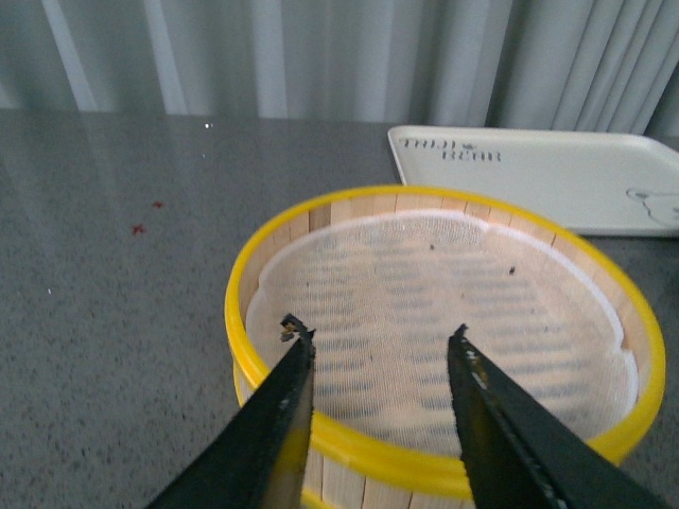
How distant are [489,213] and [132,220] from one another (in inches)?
12.25

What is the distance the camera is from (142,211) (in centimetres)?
40.3

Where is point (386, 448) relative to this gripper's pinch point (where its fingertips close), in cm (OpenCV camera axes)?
(0.7, 4.2, 4.1)

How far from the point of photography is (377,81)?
615 millimetres

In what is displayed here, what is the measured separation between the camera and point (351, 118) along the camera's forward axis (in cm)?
66.5

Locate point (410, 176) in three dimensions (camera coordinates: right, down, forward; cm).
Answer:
(8.2, -9.7, 48.7)

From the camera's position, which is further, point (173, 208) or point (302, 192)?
point (302, 192)

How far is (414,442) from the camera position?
184 millimetres

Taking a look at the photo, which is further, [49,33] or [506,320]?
[49,33]

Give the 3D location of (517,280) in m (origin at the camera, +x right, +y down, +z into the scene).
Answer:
(0.120, 0.013, 0.283)

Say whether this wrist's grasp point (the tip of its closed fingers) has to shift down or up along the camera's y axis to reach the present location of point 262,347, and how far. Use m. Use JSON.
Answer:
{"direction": "down", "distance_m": 0.022}

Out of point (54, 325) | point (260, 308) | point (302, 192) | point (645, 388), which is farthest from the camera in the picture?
point (302, 192)

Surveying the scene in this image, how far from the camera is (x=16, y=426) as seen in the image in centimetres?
21.3

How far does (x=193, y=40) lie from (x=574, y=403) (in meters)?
0.64

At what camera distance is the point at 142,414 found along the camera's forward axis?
22.1 centimetres

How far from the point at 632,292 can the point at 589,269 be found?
3.3cm

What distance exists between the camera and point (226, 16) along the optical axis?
585 millimetres

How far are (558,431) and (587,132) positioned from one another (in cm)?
72.3

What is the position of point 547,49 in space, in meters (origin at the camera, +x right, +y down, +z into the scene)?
(0.293, -0.296, 0.587)

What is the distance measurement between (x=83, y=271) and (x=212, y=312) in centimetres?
11.7

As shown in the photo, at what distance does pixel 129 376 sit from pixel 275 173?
0.30 m

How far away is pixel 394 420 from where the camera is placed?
0.637 feet

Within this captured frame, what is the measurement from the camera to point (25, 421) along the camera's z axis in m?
0.22

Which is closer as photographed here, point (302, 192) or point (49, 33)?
point (302, 192)

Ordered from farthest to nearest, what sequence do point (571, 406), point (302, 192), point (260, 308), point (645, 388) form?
point (302, 192) > point (260, 308) > point (571, 406) > point (645, 388)

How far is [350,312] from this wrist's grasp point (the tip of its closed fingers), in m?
0.15

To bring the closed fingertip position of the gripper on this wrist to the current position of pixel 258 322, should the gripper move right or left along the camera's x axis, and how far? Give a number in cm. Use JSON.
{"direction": "left", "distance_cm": 5.2}
